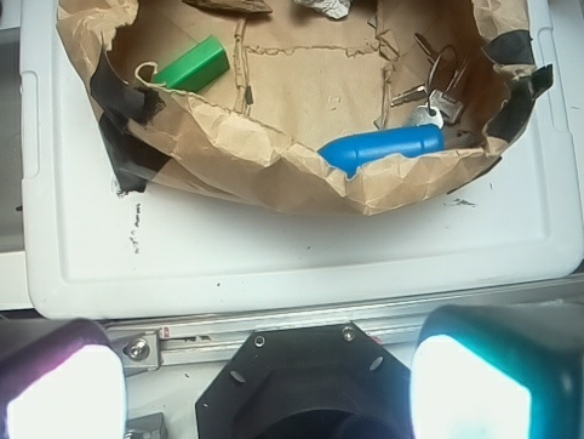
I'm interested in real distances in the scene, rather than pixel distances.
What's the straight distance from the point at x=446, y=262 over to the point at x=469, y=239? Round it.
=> 1 inch
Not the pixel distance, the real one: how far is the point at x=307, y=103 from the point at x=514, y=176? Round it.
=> 7 inches
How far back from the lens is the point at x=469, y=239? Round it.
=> 12 inches
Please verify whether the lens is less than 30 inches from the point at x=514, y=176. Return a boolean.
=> true
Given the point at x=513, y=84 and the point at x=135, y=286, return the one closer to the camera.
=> the point at x=513, y=84
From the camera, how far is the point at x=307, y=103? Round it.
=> 12 inches
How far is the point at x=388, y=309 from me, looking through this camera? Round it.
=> 12 inches
